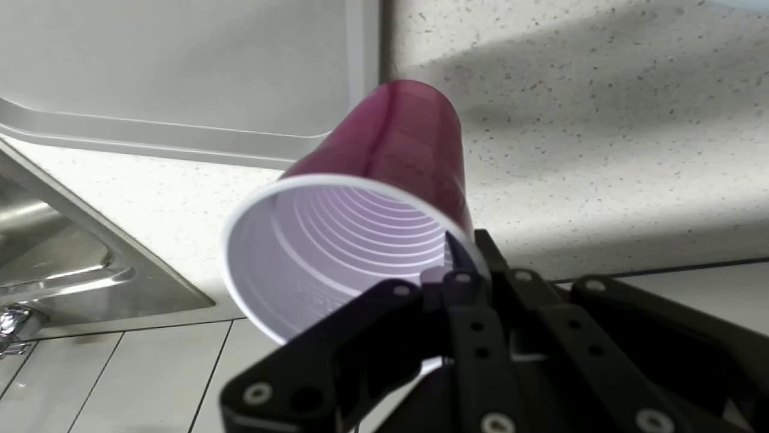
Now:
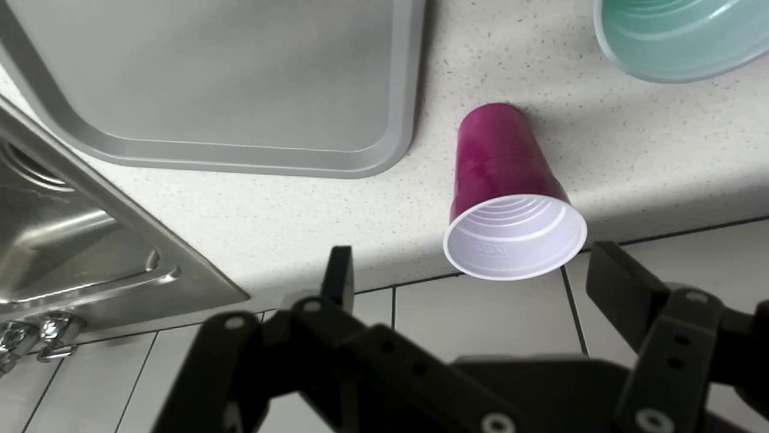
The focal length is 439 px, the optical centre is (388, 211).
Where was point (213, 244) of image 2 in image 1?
[164, 242]
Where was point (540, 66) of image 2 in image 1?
[554, 24]
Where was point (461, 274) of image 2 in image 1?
hidden
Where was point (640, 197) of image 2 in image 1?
[688, 214]
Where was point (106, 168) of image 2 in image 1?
[23, 147]
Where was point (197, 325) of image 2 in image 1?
[165, 328]
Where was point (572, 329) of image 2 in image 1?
hidden
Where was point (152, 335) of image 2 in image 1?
[118, 336]
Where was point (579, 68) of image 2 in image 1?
[611, 29]
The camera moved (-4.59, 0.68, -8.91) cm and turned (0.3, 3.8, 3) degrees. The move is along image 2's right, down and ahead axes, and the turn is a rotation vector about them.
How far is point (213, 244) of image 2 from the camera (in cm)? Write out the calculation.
Match in image 1: (164, 242)
Lens distortion: small
Corrected for the turn = (164, 242) rotated by (-0.3, -3.8, -3) degrees = (128, 258)
Shift in x = 128 − 213 = -85 px
Pixels from centre = 128 − 388 = -260 px
Depth = (focal length × move right − pixels from centre × move ahead) / shift = (439 × (-4.59) − (-260) × (-8.91)) / (-85) = (-2015.01 − 2316.6) / (-85) = -4331.61 / (-85) = 51.0 cm
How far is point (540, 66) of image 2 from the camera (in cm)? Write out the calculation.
Match in image 1: (554, 24)
Lens distortion: small
Corrected for the turn = (554, 24) rotated by (-0.3, -3.8, -3) degrees = (512, 23)
Shift in y = 23 − 66 = -43 px
Pixels from centre = 23 − 211 = -188 px
Depth = (focal length × move down − pixels from centre × move ahead) / shift = (439 × 0.68 − (-188) × (-8.91)) / (-43) = (298.52 − 1675.08) / (-43) = -1376.56 / (-43) = 32.0 cm
